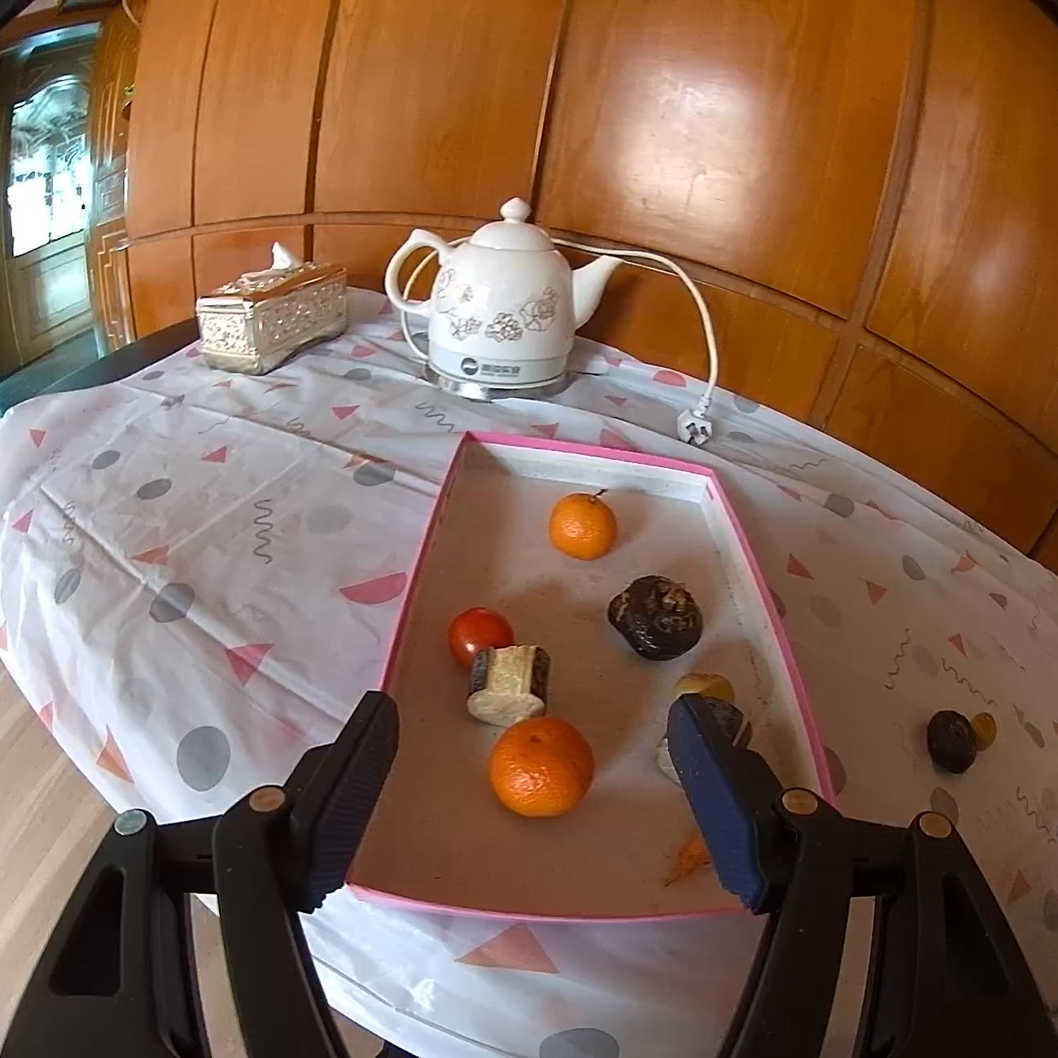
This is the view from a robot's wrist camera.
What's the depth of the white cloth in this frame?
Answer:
28.6 cm
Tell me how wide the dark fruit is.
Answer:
4.1 cm
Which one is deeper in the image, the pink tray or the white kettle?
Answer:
the white kettle
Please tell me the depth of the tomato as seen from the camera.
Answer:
21.6 cm
